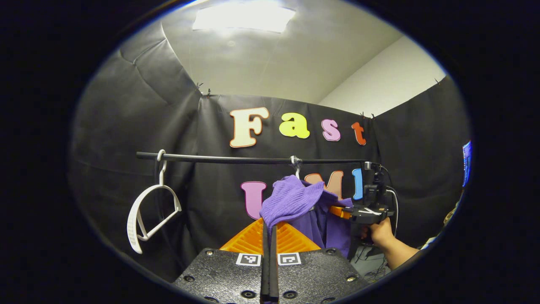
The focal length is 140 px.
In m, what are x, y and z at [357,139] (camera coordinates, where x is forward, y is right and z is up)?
(0.985, 0.761, 0.138)

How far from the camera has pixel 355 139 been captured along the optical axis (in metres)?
0.981

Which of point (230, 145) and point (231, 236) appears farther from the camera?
point (230, 145)

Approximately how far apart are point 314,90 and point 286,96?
53.1 cm

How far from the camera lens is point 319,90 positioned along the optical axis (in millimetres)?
2033

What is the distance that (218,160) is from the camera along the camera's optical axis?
287mm

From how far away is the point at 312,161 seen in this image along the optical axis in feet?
1.338

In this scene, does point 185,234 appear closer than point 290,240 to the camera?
No

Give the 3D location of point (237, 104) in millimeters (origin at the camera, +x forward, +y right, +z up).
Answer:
(903, -237, 413)

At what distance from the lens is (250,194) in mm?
695

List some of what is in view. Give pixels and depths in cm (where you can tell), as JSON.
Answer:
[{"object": "empty white hanger", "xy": [143, 219]}, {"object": "purple ribbed garment", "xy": [295, 198]}, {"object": "black rail", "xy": [236, 159], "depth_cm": 30.5}]

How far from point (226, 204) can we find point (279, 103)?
0.881 m

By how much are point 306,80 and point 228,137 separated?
1826 millimetres

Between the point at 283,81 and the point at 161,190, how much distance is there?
7.211ft

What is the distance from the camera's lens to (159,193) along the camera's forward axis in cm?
36.3

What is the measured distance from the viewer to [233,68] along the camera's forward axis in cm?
152.9

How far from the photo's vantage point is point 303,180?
0.761 metres

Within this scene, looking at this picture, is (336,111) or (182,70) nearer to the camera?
(182,70)
